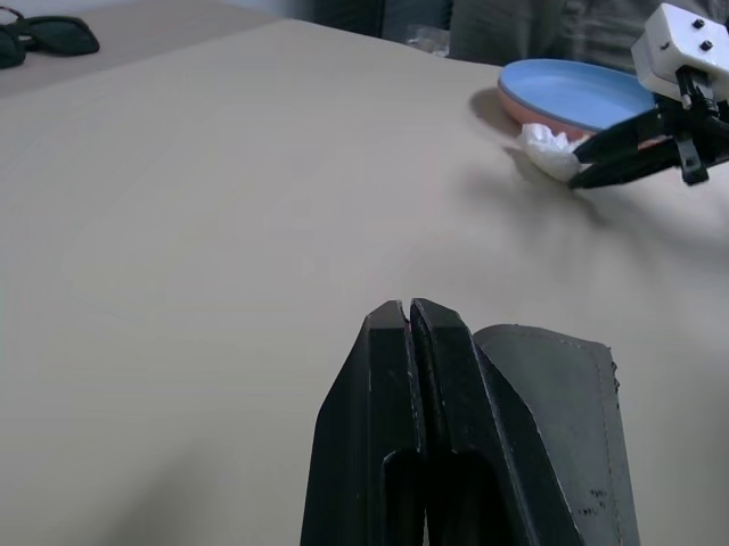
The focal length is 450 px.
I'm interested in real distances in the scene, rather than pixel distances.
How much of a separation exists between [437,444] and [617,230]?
303 mm

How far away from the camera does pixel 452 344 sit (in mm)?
74

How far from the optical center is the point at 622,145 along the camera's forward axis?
30.1cm

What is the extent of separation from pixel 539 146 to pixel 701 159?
11.8 cm

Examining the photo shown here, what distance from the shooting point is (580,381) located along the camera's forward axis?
142mm

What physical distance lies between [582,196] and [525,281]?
130mm

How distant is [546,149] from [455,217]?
4.66 inches

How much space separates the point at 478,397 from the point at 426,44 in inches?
36.65

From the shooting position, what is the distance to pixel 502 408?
0.215ft

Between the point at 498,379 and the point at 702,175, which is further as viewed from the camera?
the point at 702,175

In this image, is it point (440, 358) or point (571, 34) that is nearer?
point (440, 358)

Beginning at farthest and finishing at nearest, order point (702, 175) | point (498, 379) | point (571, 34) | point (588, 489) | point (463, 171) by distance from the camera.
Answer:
1. point (571, 34)
2. point (463, 171)
3. point (702, 175)
4. point (588, 489)
5. point (498, 379)

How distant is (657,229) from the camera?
315mm

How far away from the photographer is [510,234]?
0.290 m

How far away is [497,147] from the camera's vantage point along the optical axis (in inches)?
15.59

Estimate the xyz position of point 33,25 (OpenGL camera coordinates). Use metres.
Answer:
(-0.329, 0.250, -0.444)

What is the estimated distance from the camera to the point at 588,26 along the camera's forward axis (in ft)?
2.285

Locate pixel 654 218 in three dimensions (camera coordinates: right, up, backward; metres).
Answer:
(0.212, 0.042, -0.326)

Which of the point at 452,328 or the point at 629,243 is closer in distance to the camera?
the point at 452,328

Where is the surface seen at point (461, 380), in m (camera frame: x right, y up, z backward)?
(0.014, -0.016, -0.067)

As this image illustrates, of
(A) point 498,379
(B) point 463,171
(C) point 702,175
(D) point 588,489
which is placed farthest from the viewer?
(B) point 463,171

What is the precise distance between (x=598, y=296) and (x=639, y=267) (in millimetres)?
49

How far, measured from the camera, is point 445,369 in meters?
0.069
